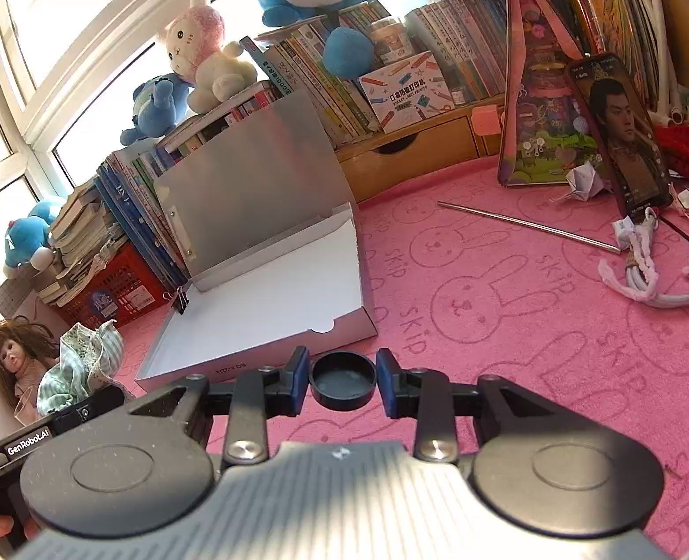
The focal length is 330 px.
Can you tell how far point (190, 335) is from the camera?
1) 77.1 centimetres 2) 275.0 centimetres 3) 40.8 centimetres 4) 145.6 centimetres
3)
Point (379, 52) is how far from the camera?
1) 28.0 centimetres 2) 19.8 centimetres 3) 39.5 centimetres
3)
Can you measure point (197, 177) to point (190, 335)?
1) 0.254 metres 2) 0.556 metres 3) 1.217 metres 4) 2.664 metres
1)
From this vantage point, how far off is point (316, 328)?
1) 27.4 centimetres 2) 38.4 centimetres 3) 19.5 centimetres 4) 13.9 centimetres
1)
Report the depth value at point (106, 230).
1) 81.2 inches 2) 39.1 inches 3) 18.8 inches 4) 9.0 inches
3)
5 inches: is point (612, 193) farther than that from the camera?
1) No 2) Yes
2)
